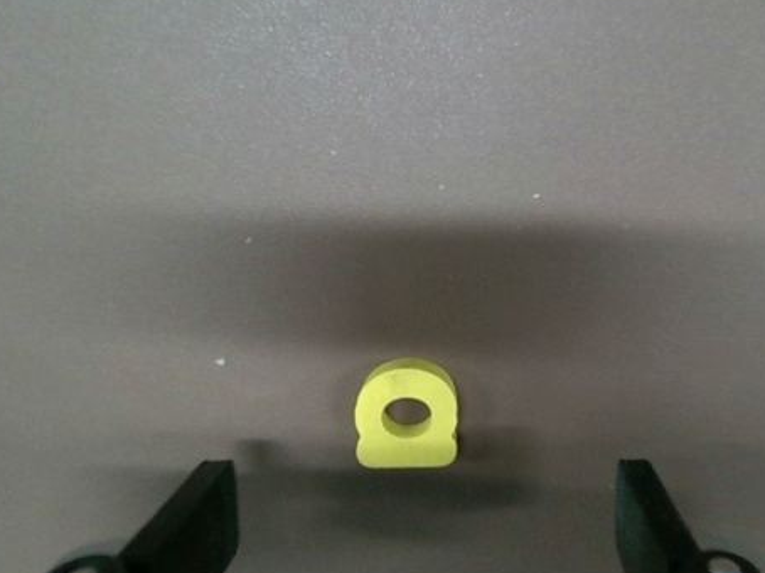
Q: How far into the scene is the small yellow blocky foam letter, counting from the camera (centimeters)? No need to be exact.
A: 16
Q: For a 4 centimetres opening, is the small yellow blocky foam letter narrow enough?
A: Yes
